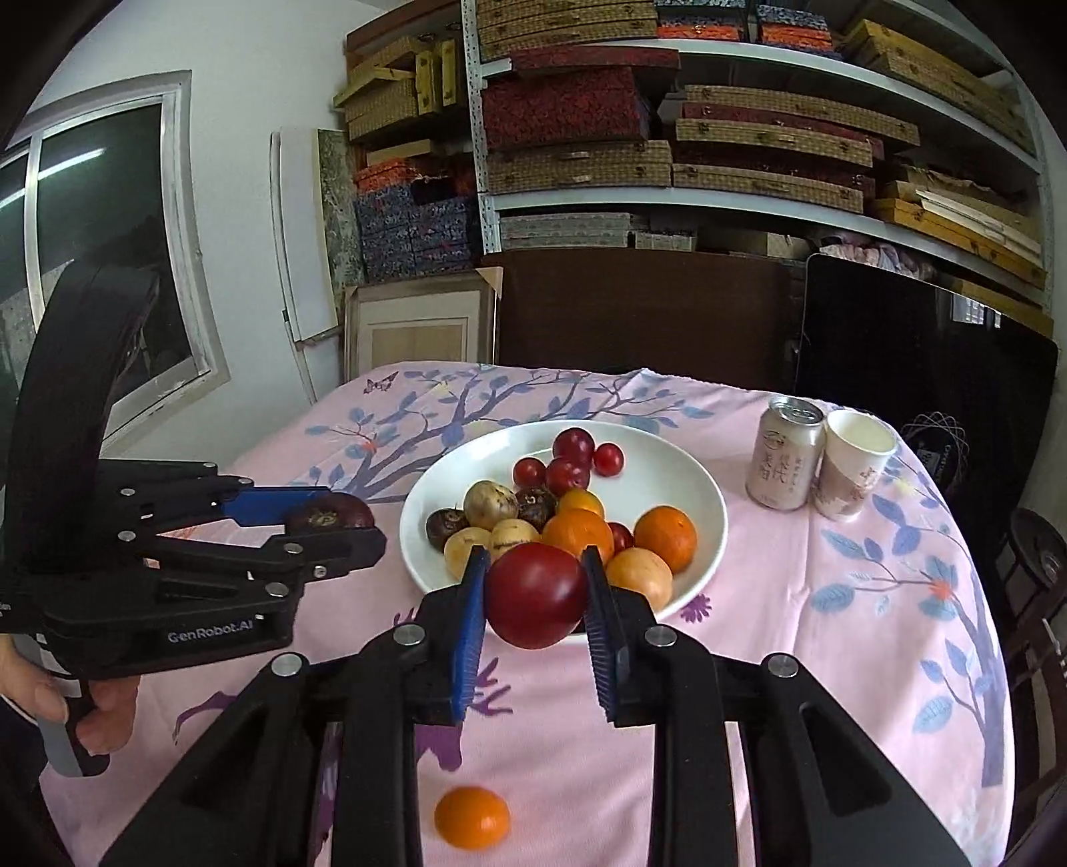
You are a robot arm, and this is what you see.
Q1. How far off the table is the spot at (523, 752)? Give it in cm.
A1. 0.0 cm

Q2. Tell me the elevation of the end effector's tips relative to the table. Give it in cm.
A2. 13.6 cm

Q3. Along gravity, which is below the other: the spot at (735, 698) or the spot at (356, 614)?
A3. the spot at (356, 614)

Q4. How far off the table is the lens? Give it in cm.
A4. 23.9 cm

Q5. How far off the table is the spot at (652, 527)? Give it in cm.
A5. 4.2 cm

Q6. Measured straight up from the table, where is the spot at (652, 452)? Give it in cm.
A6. 1.9 cm

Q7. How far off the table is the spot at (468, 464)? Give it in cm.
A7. 1.9 cm

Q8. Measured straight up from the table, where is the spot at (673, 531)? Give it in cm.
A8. 4.2 cm

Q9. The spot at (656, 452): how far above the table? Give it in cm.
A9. 2.1 cm

